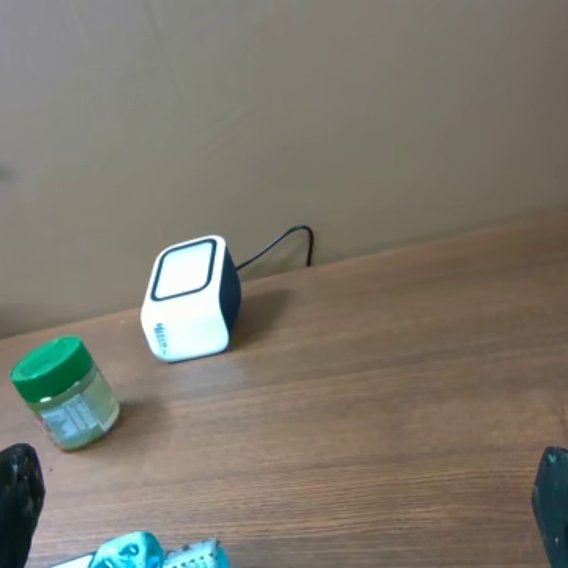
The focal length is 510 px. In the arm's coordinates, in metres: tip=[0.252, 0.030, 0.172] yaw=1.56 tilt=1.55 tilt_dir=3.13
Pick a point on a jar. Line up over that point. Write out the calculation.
Jar: pixel (60, 384)
Where the gripper would land: below the image
Error right in the image ~ -0.241 m
Error up in the image ~ 0.277 m
Image right, in the arm's axes = (cos(yaw), sin(yaw)) = (cos(1.56), sin(1.56)) = (0.011, 1.000)
Image up, in the arm's axes = (-sin(yaw), cos(yaw)) = (-1.000, 0.011)
Move = error right * image right + error up * image up = -0.241 * (0.011, 1.000) + 0.277 * (-1.000, 0.011) = (-0.280, -0.238) m
Goal = tip + move = (0.252, 0.030) + (-0.280, -0.238) = (-0.028, -0.208) m
Distance to move = sqrt((-0.280)**2 + (-0.238)**2) = 0.367 m
Lined up before the move (within 0.02 m)? 0.367 >= 0.02, so no
